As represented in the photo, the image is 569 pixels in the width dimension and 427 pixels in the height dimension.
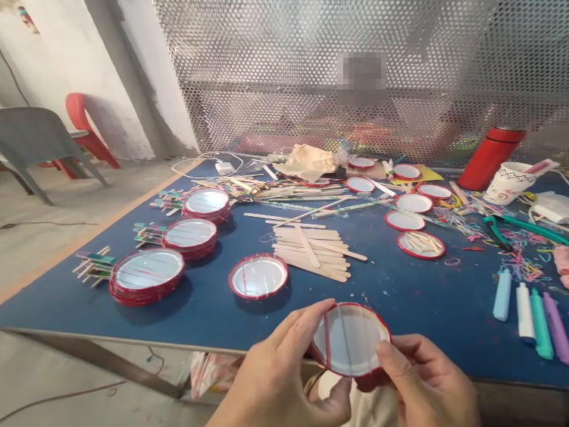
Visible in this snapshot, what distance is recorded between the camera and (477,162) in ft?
1.63

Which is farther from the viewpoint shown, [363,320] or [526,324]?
[526,324]

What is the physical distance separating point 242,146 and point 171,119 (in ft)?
7.29

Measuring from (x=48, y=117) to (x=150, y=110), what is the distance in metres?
0.91

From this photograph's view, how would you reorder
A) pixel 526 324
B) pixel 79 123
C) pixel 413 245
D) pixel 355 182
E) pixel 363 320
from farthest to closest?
pixel 79 123, pixel 355 182, pixel 413 245, pixel 526 324, pixel 363 320

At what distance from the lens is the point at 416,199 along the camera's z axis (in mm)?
478

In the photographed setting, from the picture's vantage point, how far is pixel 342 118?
1.12 m

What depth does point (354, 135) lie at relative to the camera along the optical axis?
0.67 metres

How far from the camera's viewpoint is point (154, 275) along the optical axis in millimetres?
315

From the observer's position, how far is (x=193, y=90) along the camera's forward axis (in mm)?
588

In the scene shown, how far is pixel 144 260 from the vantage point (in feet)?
1.09

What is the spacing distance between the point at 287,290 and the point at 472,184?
0.53 metres

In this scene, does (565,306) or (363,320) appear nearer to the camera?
(363,320)

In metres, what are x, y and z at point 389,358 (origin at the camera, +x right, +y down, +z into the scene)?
(0.090, 0.160, 0.217)

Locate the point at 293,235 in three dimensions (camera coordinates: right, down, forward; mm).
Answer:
(17, 47, 416)

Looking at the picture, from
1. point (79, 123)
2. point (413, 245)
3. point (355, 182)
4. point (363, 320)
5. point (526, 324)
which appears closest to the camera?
point (363, 320)

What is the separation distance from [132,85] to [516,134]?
102.68 inches

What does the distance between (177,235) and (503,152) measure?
2.216ft

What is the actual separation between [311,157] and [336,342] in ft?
1.65

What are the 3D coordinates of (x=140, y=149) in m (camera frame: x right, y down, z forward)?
(-1.476, -0.891, 2.537)

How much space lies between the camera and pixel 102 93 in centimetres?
196.2

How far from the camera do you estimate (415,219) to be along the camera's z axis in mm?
441
